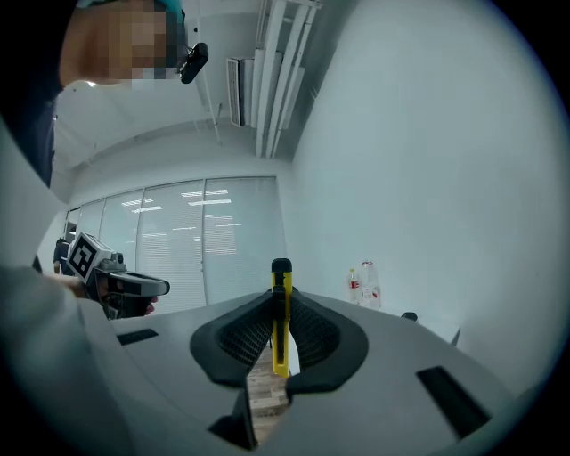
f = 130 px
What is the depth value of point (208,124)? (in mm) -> 1974 mm
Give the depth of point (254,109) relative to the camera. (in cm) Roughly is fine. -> 136 cm
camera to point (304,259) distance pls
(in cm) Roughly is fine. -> 182 cm
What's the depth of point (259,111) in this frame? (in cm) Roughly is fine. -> 134 cm
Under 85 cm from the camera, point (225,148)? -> no
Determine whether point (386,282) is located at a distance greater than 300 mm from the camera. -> yes
